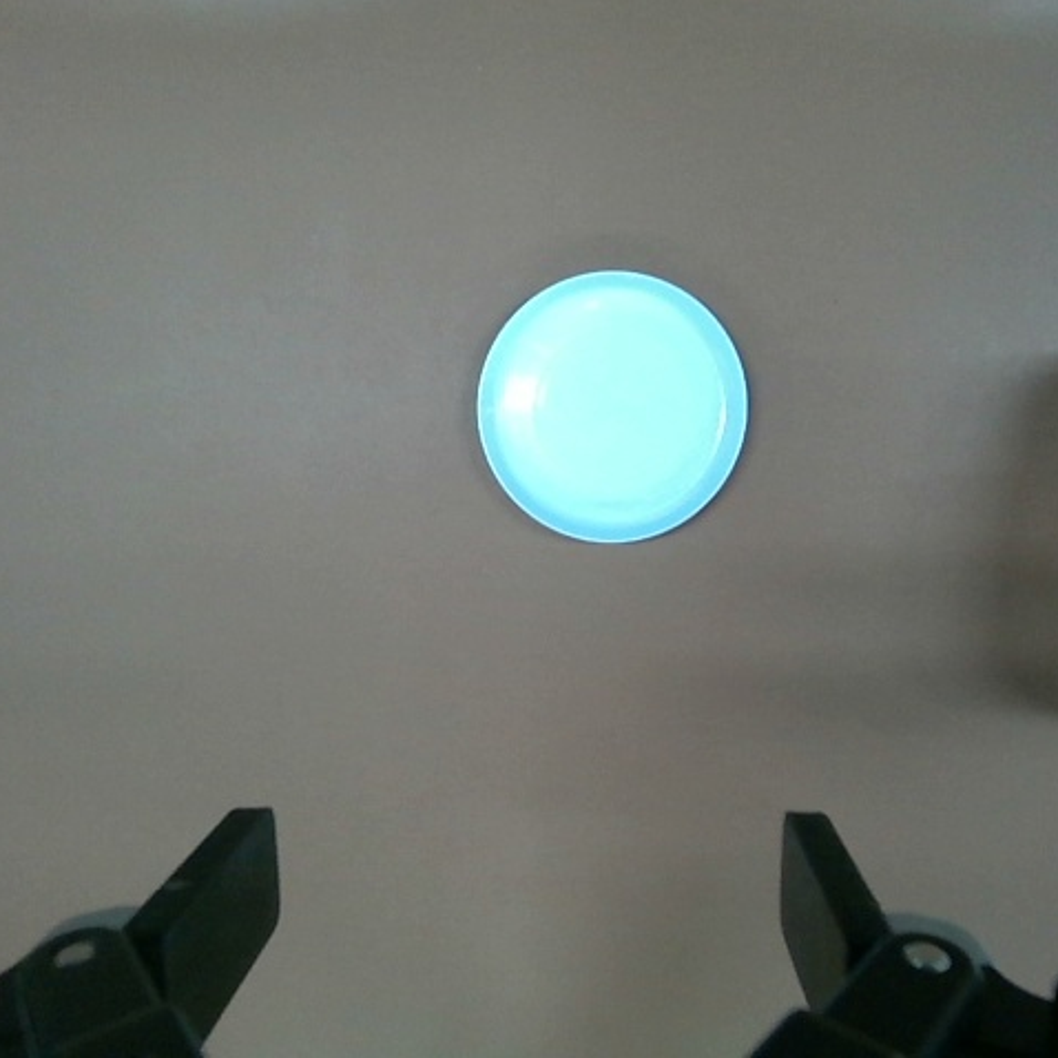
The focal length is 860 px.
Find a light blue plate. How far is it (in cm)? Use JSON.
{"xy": [612, 392], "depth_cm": 60.0}
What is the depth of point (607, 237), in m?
0.599
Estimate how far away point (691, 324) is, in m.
0.588
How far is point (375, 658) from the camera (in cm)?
63.2
